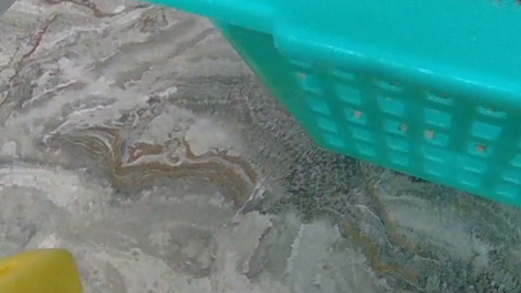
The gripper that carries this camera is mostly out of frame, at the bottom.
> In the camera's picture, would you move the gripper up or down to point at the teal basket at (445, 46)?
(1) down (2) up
2
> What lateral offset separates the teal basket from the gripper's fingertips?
0.6 inches right
